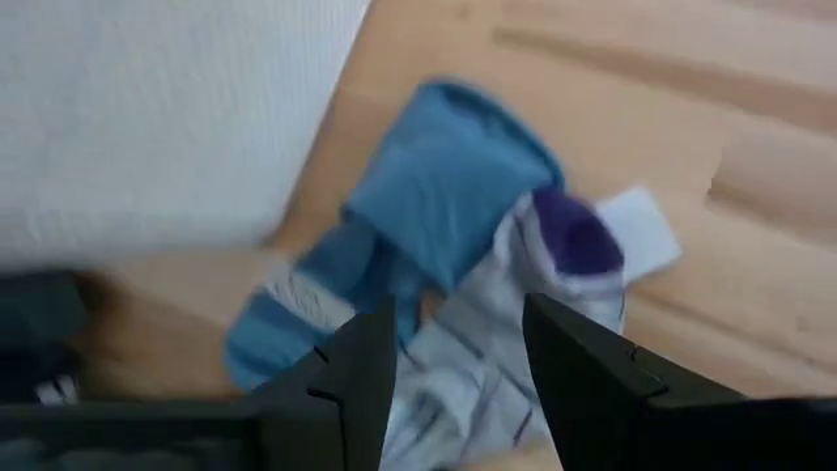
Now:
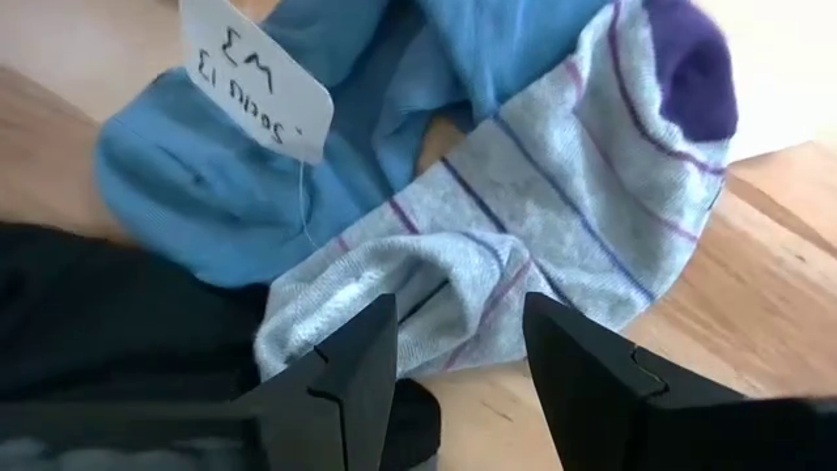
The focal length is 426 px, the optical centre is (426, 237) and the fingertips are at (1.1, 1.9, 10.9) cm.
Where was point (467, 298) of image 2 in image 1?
[457, 415]
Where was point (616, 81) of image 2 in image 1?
[526, 257]
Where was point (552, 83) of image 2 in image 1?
[483, 267]
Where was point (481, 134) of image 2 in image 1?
[451, 302]
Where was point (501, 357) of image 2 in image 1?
[496, 448]
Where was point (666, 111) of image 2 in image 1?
[561, 271]
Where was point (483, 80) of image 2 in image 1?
[441, 271]
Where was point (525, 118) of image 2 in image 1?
[473, 291]
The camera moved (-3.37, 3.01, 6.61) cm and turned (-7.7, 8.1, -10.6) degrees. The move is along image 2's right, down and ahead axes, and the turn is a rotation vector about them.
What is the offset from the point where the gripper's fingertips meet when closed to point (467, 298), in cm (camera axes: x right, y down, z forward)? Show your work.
In image 1: (457, 415)
Lens distortion: small
Corrected for the turn = (457, 415) rotated by (7.7, -8.1, 10.6) degrees = (370, 349)
Disparity in x = 370 - 467 = -97 px
Pixels from centre = 370 - 426 = -56 px
Depth = (focal length · move right - pixels from centre · move ahead) / disparity = (426 · (-3.37) - (-56) · 6.61) / (-97) = (-1435.62 - (-370.16)) / (-97) = -1065.46 / (-97) = 11.0 cm
Right of the camera = (x - centre x) · depth / focal length = (467 - 426) · 11.0 / 426 = 1.1 cm
Down from the camera = (y - centre y) · depth / focal length = (298 - 237) · 11.0 / 426 = 1.6 cm
From the fingertips = (right, down, depth) - fingertips = (1.1, 1.6, 11.0) - (1.1, 1.9, 10.9) = (0.0, -0.3, 0.1) cm
Is that point where the fingertips would close? yes
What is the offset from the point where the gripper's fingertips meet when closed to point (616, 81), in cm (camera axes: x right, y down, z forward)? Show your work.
In image 1: (526, 257)
Lens distortion: small
Corrected for the turn = (526, 257) rotated by (7.7, -8.1, 10.6) degrees = (464, 212)
Disparity in x = 464 - 616 = -152 px
Pixels from centre = 464 - 426 = 38 px
Depth = (focal length · move right - pixels from centre · move ahead) / disparity = (426 · (-3.37) - 38 · 6.61) / (-152) = (-1435.62 - 251.18) / (-152) = -1686.8 / (-152) = 11.1 cm
Right of the camera = (x - centre x) · depth / focal length = (616 - 426) · 11.1 / 426 = 5.0 cm
Down from the camera = (y - centre y) · depth / focal length = (81 - 237) · 11.1 / 426 = -4.1 cm
From the fingertips = (right, down, depth) - fingertips = (5.0, -4.1, 11.1) - (1.1, 1.9, 10.9) = (3.9, -6.0, 0.2) cm
Is that point where the fingertips would close? no
